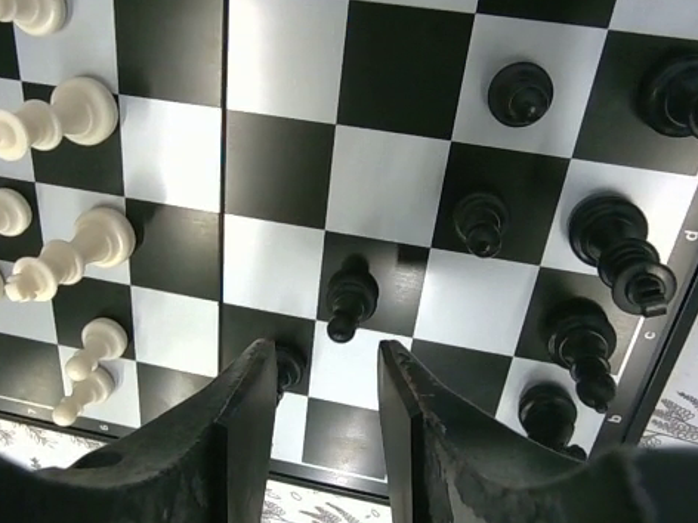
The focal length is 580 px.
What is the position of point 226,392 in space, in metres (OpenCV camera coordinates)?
(-0.022, 0.024, 0.105)

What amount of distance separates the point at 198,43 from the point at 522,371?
5.38 inches

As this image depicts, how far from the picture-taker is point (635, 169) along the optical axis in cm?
15.3

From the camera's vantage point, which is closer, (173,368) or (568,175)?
(568,175)

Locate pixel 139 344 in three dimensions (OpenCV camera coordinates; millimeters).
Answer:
(-75, 30, 205)

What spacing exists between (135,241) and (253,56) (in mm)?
71

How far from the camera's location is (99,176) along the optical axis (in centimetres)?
17.9

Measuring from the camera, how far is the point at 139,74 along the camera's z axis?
164 millimetres

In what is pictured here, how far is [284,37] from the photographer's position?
0.505ft

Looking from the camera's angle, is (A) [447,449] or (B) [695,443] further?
(B) [695,443]

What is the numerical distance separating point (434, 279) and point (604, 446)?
0.082m

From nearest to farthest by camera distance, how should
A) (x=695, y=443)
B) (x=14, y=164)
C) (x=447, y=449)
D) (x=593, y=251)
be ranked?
(x=447, y=449)
(x=593, y=251)
(x=14, y=164)
(x=695, y=443)

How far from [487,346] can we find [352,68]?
0.092m

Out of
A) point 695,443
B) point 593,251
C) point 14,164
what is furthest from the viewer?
point 695,443

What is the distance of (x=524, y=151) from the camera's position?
156 mm

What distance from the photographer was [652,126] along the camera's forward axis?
143 millimetres

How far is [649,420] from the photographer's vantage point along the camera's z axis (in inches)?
7.98

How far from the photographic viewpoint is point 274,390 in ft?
0.490

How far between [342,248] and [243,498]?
90 mm

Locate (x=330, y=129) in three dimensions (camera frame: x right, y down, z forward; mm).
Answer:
(-5, -37, 162)

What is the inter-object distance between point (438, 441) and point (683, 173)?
112 millimetres

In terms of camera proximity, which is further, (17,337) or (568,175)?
(17,337)

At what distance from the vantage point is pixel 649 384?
0.582ft
